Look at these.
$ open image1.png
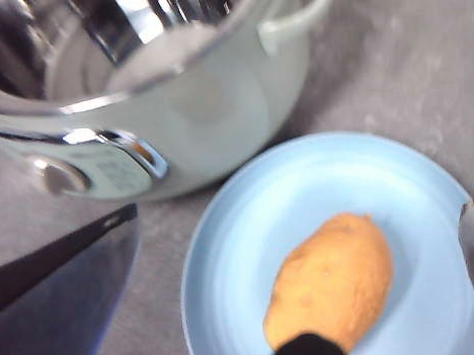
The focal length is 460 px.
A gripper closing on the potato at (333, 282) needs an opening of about 6.3 centimetres.
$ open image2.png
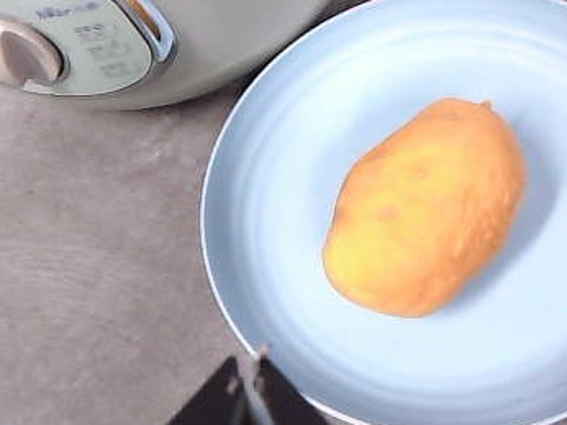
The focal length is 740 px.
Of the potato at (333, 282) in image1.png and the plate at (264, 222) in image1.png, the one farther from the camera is the plate.
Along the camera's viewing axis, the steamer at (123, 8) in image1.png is 39.6 centimetres out.
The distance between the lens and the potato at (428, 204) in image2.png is 26.6 centimetres.
